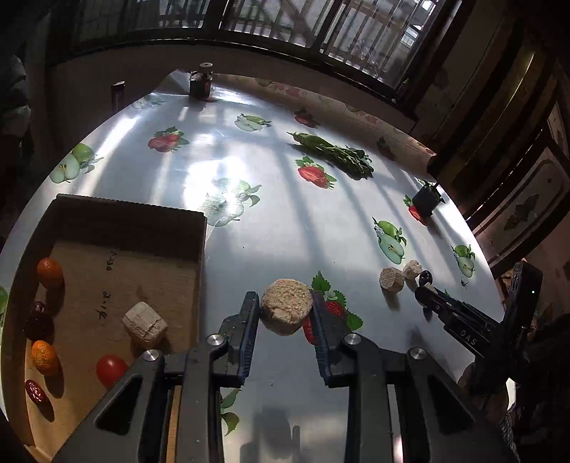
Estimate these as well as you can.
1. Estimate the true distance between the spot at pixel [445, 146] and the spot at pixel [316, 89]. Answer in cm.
95.0 cm
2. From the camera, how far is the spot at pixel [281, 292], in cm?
12.2 cm
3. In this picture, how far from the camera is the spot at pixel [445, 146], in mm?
1093 mm
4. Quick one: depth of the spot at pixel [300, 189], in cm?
32.9 cm
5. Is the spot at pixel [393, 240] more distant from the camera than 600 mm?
No
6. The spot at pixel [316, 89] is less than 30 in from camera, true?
No
